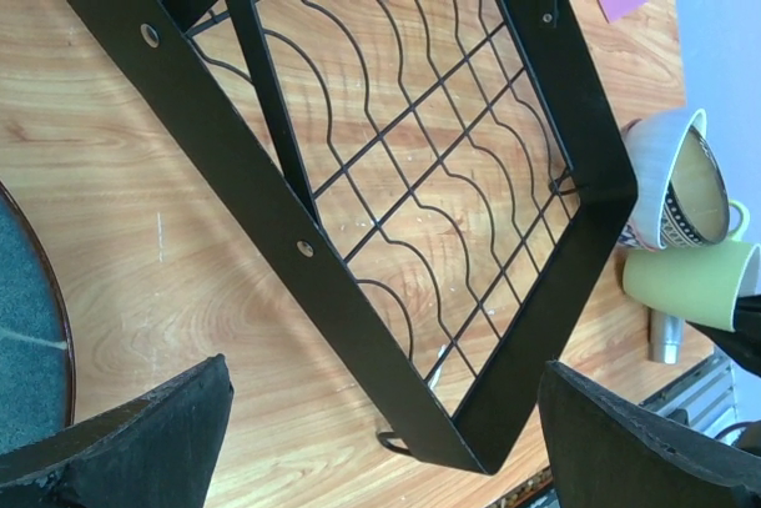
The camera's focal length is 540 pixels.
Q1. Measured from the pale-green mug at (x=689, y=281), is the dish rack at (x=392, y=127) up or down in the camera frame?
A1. up

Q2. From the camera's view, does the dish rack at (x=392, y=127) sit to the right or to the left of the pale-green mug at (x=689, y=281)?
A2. left

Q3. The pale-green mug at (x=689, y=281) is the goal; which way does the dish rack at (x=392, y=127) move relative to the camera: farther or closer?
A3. farther

